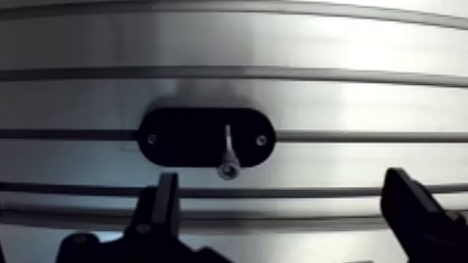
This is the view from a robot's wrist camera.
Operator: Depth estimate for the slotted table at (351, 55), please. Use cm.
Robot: Somewhere near 30.6 centimetres.
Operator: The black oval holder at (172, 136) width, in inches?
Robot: 1.8 inches
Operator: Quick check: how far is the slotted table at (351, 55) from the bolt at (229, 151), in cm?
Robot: That's roughly 12.0 centimetres.
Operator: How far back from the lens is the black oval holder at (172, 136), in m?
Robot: Roughly 0.316 metres.
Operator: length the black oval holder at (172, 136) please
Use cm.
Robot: About 10.6 centimetres.
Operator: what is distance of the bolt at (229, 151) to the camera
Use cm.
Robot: Roughly 28.9 centimetres.
